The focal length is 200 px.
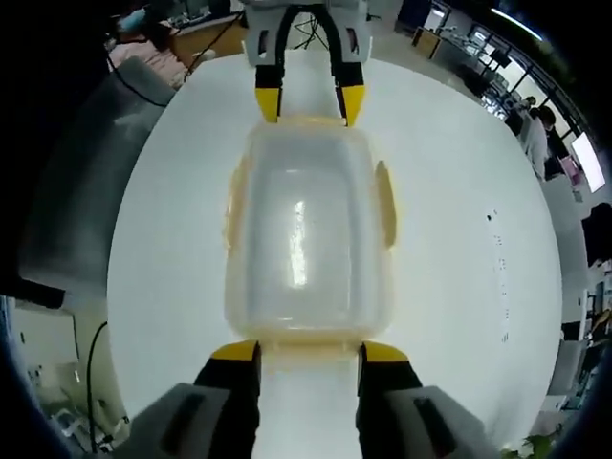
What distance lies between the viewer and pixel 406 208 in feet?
0.736

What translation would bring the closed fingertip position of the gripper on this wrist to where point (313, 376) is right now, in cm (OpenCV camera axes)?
(-0.6, 7.2, 4.0)

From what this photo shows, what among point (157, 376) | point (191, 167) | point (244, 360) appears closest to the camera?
point (244, 360)

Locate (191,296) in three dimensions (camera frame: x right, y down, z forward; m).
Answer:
(-0.119, 0.053, 0.178)

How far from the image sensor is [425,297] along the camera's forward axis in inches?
7.74

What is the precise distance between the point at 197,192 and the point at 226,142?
0.083m

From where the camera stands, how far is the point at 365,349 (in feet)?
0.312

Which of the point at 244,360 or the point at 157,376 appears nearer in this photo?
the point at 244,360

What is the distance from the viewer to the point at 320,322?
0.151 metres

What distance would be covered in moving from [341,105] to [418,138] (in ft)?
0.653

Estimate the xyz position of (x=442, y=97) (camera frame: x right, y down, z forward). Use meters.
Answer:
(0.365, -0.405, 0.342)

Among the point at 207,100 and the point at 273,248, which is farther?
the point at 207,100

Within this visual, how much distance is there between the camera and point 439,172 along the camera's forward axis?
249 mm

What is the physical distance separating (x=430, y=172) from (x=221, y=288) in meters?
0.314

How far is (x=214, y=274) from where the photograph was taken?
0.187 meters

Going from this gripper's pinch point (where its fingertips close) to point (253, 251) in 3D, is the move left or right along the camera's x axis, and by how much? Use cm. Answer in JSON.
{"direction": "left", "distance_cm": 5.8}

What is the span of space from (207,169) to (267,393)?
0.264m

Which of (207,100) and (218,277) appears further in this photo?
(207,100)

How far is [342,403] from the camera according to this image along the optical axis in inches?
6.31

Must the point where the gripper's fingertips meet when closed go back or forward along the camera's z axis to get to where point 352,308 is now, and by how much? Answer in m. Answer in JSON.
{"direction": "forward", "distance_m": 0.029}

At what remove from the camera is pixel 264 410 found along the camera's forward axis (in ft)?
0.500

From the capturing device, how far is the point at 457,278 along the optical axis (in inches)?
8.11

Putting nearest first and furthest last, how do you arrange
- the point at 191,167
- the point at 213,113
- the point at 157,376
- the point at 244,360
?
the point at 244,360, the point at 157,376, the point at 191,167, the point at 213,113

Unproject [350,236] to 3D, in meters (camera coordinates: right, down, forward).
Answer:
(0.038, -0.008, 0.180)

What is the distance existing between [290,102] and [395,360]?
0.343 meters

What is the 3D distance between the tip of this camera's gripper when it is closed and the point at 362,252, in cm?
7.8

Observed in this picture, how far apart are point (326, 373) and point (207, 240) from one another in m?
0.182
